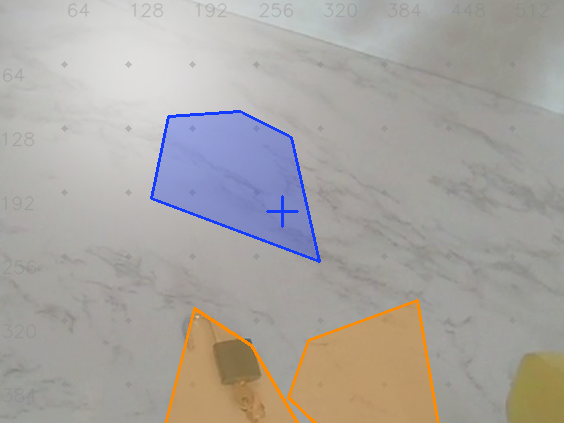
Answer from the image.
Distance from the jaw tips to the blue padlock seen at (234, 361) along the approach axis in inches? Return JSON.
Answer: {"estimate_in": 7.8}
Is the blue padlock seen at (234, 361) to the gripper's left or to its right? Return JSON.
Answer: {"estimate": "right"}
